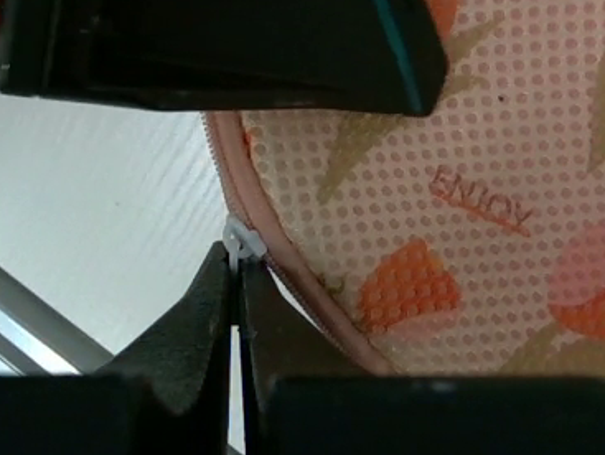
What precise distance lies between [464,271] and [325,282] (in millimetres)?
28

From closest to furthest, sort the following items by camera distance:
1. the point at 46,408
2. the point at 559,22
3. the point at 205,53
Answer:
the point at 46,408, the point at 205,53, the point at 559,22

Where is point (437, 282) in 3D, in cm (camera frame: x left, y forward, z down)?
(-2.7, 13.5, 1.1)

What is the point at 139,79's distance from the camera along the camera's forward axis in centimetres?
8.8

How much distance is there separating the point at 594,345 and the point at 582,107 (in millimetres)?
47

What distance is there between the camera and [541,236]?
0.437ft

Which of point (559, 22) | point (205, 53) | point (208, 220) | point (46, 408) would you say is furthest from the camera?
point (208, 220)

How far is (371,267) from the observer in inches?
5.31

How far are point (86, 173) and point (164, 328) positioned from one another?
0.141 meters

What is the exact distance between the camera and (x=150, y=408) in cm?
3.9

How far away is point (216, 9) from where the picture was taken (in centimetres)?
9.7

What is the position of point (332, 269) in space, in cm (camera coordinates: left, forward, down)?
(-0.6, 13.4, 0.8)

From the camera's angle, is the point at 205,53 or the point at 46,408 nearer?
the point at 46,408

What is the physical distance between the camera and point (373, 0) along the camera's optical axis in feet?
0.364

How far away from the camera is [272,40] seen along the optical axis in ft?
0.343

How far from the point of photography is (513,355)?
13.8 cm

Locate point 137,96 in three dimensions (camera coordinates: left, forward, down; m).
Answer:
(0.023, 0.087, -0.018)

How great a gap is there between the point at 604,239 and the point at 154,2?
0.098m

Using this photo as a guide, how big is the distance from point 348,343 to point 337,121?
0.149 ft

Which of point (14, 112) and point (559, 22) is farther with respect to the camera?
point (14, 112)

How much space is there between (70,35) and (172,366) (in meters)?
0.043

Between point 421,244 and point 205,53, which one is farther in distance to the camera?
point 421,244

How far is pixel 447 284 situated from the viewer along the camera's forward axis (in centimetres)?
13.6
